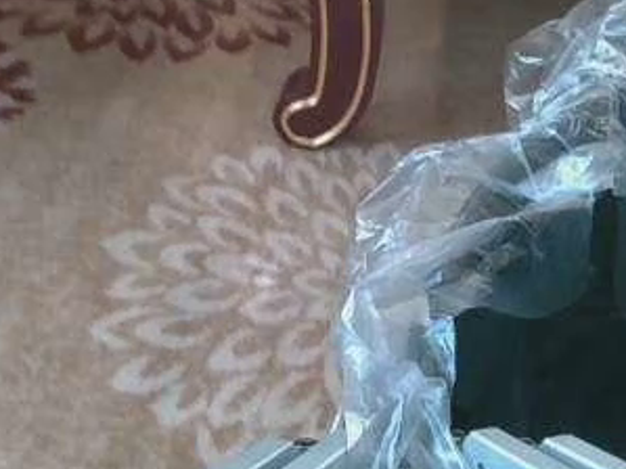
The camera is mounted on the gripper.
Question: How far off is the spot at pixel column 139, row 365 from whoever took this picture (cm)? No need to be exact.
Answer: 64 centimeters.

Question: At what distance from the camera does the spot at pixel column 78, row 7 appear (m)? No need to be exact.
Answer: 1.00 meters.

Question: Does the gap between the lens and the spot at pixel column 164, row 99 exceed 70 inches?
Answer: Nope.

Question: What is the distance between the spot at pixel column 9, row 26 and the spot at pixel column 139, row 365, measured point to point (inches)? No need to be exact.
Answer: 20 inches.

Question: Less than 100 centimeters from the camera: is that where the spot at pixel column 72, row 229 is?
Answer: Yep.

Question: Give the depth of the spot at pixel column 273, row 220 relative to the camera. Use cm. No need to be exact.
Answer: 78 centimeters.

